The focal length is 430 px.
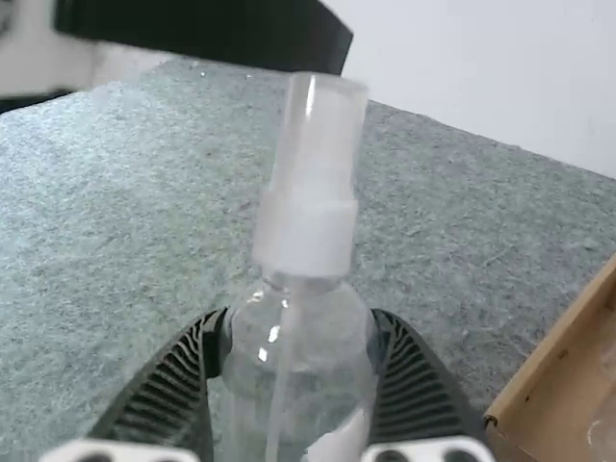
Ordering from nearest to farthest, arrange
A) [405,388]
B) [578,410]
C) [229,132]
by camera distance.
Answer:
[405,388], [578,410], [229,132]

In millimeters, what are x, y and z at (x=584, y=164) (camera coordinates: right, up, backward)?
(235, 59, -382)

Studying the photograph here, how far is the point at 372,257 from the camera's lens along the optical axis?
0.302 m

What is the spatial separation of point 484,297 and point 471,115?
22.4 cm

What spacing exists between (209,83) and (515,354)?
17.49 inches

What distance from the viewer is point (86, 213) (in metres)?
0.347

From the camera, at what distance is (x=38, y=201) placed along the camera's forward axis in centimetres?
35.9

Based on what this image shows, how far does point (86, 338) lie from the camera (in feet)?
0.855

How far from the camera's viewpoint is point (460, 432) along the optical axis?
7.9 cm

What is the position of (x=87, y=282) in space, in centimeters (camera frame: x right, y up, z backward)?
(-15.4, -3.4, -29.3)

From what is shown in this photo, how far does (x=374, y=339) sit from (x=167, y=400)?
55 millimetres

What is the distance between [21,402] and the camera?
0.761ft

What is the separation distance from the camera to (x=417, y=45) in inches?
17.05

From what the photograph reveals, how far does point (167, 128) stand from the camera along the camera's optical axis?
0.441m

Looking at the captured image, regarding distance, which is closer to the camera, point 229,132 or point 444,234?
point 444,234

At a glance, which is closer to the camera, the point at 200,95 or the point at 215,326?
the point at 215,326

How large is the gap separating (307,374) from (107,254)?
0.816 feet
